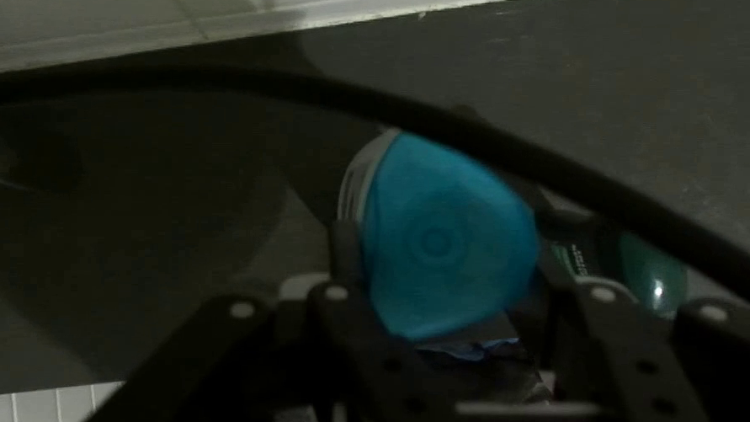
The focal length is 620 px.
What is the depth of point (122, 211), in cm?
40.0
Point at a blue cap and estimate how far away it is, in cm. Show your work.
Location: (449, 232)
Opposite edges: (361, 224), (534, 267)
Span in the image = sqrt((534 - 361)^2 + (267 - 224)^2) = 178 px
Physical span: about 4.2 cm
Distance from the camera = focal length * physical span / span in the image = 620 * 4.2 / 178 = 14.6 cm
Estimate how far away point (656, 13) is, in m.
0.381
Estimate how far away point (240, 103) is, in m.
0.397
